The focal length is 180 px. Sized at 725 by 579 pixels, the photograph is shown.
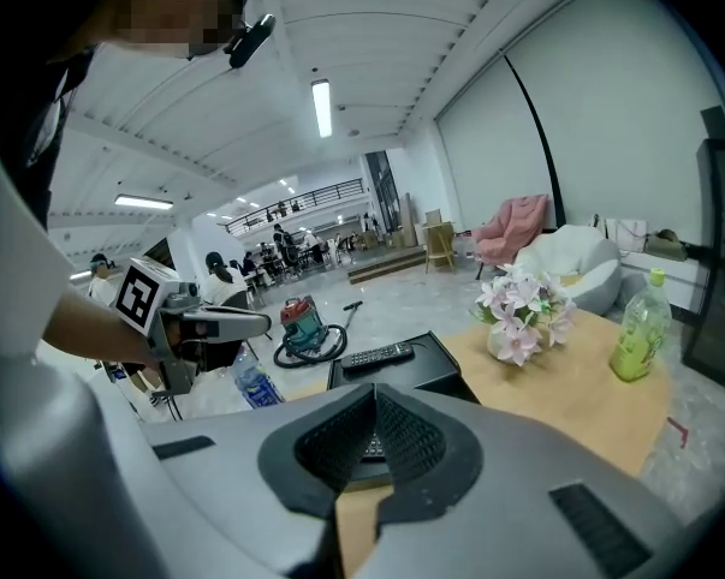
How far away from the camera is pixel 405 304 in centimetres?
189.8

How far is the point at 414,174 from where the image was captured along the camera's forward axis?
344.4 centimetres

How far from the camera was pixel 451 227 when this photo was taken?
8.663 ft

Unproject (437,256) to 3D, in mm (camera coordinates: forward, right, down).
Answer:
(2494, 1080, -487)

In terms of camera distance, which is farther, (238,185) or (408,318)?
(238,185)

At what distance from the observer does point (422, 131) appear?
8.399 ft

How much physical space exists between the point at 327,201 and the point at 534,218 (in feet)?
15.199

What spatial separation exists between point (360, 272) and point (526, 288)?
11.526 feet

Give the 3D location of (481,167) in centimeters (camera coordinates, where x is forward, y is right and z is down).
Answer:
(193.0, 160.0, -169.2)

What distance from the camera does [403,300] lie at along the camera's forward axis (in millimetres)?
1993

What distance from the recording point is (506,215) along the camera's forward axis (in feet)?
5.395

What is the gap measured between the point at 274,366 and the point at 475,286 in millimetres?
2137

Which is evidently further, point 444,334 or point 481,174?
point 481,174

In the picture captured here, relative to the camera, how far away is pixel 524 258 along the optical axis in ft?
3.962

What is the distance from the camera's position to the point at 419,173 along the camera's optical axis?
10.682ft

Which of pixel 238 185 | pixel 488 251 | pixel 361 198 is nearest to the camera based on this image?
pixel 488 251

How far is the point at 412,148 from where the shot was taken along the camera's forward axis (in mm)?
3062

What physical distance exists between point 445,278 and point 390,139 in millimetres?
3254

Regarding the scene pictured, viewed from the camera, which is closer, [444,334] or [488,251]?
[444,334]

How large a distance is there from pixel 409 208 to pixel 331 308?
298.4cm

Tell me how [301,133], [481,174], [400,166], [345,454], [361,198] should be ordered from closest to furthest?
[345,454] → [481,174] → [301,133] → [400,166] → [361,198]

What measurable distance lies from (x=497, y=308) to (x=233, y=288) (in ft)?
6.454

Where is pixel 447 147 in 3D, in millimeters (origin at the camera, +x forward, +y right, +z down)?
(2381, 1374, -2377)
